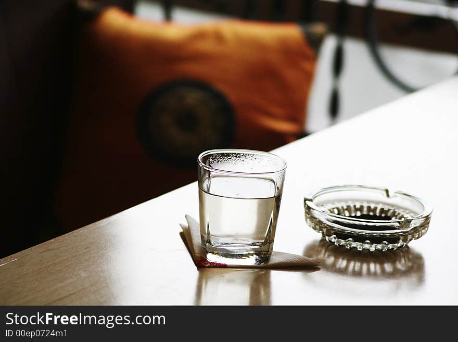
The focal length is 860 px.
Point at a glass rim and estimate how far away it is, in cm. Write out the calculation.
Pixel: (240, 151)
Endpoints: (197, 159), (287, 164)
Apparent size = sqrt((287 - 197)^2 + (164 - 159)^2) = 90 px
Actual size: about 7.7 cm
Distance = focal length * actual size / apparent size = 860 * 7.7 / 90 = 73.6 cm
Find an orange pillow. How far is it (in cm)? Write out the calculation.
Pixel: (175, 103)
Endpoints: (66, 155), (306, 43)
Apparent size = sqrt((306 - 66)^2 + (155 - 43)^2) = 265 px
Actual size: about 43.0 cm
Distance = focal length * actual size / apparent size = 860 * 43.0 / 265 = 139.5 cm
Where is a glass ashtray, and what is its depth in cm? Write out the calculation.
Pixel: (367, 216)
Endpoints: (305, 211), (429, 223)
Apparent size = sqrt((429 - 305)^2 + (223 - 211)^2) = 125 px
Actual size: about 10.8 cm
Distance = focal length * actual size / apparent size = 860 * 10.8 / 125 = 74.3 cm
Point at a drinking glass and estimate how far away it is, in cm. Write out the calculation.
Pixel: (239, 204)
Endpoints: (236, 264), (241, 149)
Apparent size = sqrt((241 - 236)^2 + (264 - 149)^2) = 115 px
Actual size: about 9.3 cm
Distance = focal length * actual size / apparent size = 860 * 9.3 / 115 = 69.5 cm
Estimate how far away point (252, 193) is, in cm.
70.1
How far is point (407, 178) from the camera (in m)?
0.93
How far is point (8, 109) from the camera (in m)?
1.37
